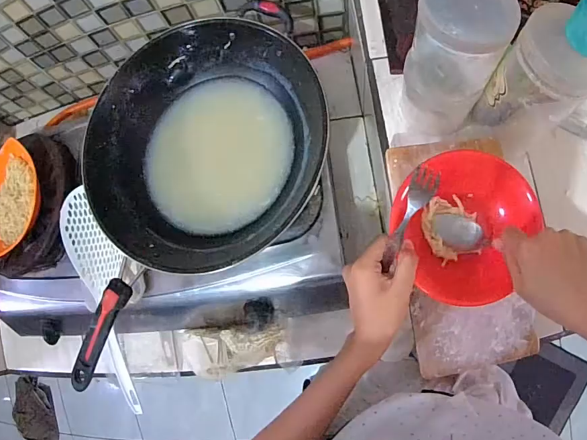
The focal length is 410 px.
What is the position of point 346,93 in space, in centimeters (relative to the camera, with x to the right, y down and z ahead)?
(8.8, -22.3, 70.4)

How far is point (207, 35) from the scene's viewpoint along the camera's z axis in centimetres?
55.6

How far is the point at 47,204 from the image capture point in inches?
24.12

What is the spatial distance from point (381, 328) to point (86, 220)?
18.87 inches

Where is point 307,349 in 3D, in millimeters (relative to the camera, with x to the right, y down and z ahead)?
(17, 201, 626)

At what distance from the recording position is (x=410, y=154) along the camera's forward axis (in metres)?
0.425

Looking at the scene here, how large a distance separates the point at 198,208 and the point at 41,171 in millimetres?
339

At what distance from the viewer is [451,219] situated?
37.8cm

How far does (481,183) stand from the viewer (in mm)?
391

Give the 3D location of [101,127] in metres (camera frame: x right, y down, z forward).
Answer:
(-0.279, -0.122, 0.532)

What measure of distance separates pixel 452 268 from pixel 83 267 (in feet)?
1.700

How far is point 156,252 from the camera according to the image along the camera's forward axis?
1.668ft

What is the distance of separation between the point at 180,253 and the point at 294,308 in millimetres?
208

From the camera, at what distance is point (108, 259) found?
587mm

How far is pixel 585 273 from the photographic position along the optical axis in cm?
27.0

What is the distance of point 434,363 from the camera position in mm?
387
